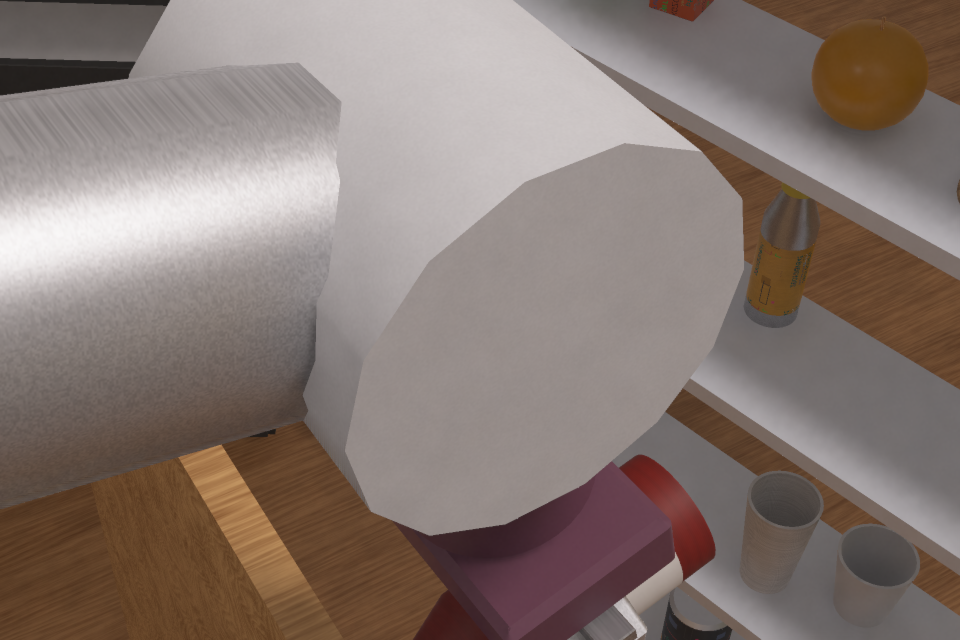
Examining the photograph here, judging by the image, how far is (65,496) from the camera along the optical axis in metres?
1.746

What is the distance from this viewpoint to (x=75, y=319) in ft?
0.808

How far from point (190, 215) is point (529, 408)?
3.49 inches

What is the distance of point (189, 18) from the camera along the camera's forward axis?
0.319 m

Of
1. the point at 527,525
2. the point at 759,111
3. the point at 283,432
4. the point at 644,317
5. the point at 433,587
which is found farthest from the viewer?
the point at 283,432

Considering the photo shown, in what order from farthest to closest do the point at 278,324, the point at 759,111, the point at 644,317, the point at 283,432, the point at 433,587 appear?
the point at 283,432 > the point at 433,587 > the point at 759,111 > the point at 644,317 > the point at 278,324

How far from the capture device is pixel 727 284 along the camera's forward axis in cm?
32.0

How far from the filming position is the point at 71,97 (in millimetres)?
269

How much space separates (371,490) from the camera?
29.0cm

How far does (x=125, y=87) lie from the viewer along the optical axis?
0.275 meters

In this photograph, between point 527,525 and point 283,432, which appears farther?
point 283,432

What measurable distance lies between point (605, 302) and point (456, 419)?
4.0 cm

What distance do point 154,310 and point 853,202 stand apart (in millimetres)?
789

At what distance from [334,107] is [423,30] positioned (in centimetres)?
2.8

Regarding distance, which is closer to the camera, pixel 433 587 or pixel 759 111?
pixel 759 111

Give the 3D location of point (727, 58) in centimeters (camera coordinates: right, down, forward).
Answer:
(19.6, -20.7, 109.9)

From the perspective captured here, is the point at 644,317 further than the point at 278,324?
Yes

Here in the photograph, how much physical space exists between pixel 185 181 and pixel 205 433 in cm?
5.2

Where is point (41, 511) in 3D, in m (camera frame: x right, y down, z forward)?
(-0.545, 0.238, 1.728)

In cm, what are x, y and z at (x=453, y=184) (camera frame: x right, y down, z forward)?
(-0.5, -2.6, 26.4)

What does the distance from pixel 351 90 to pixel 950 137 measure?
0.836 meters

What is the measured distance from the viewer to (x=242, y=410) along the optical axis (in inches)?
11.02

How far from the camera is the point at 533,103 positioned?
27.7cm
